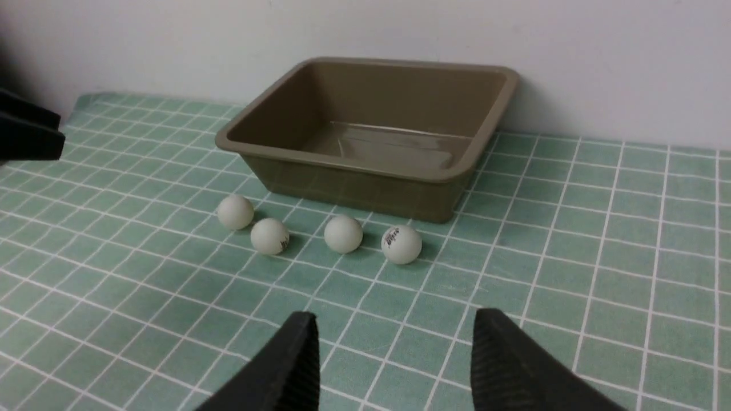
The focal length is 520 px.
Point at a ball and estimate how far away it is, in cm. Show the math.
Location: (400, 240)
Edge pixels: (381, 244), (421, 244)
Apparent span = 421 − 381 = 40 px
Real span ≈ 4.0 cm
Depth = focal length × real span ÷ apparent span = 520 × 4.0 ÷ 40 = 52.0 cm
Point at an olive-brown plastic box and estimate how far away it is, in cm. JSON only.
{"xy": [361, 136], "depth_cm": 72.9}
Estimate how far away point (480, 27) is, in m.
0.61
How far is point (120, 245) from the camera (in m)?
0.64
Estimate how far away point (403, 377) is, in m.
0.43
